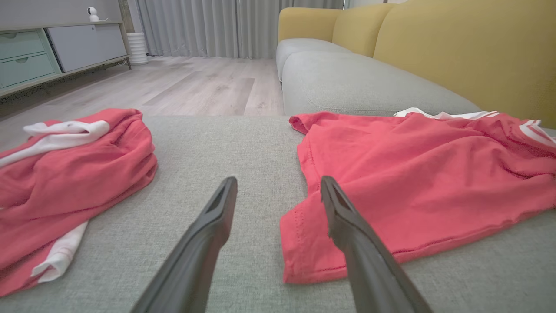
**What's the range from the camera to point column 264, row 34 (m)? No need to be exact. Digits only.**
3.18

**Can you tell how far point column 493, row 55 is from the camera (m)? No need to be exact. Digits only.**
0.62

**Compare point column 244, row 41 with point column 213, row 202: which one is closer to the camera?**
point column 213, row 202

**Find the distance between point column 332, row 98 and the camera. I need it in m. No need to be exact. Digits only.**
0.60

**Which one is closer up, point column 273, row 48 or point column 263, row 250?**
point column 263, row 250

